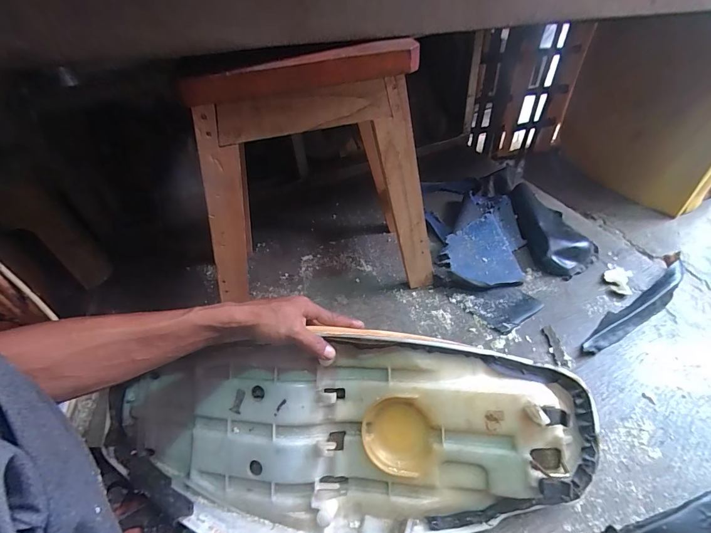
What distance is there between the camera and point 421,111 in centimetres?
96.9

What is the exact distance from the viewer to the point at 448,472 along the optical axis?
0.451 meters

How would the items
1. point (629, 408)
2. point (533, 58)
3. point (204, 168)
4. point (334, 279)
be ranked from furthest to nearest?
1. point (533, 58)
2. point (334, 279)
3. point (629, 408)
4. point (204, 168)

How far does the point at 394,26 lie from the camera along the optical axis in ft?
1.444

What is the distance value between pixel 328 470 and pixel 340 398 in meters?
0.092

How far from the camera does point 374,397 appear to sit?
471 mm

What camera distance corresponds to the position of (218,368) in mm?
500

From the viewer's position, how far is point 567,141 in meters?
1.172

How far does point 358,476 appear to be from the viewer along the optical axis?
1.535ft

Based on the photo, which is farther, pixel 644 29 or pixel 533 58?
pixel 533 58

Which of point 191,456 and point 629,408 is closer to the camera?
point 191,456

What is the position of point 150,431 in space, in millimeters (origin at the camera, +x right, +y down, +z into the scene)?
(-312, 251, 530)

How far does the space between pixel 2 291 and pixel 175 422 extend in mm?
329

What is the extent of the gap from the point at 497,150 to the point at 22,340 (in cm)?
140.9

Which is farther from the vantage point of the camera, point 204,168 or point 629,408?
point 629,408

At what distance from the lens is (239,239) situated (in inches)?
23.05

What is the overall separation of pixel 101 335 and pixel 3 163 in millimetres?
788

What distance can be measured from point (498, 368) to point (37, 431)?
470mm

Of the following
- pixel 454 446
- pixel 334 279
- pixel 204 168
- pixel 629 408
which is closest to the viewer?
pixel 454 446

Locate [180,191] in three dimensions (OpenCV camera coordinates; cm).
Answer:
(-48.5, -20.8, 96.8)

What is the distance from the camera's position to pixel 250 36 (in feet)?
1.201

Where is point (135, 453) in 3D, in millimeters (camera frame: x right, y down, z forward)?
(-330, 279, 523)

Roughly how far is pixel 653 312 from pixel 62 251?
1221 mm
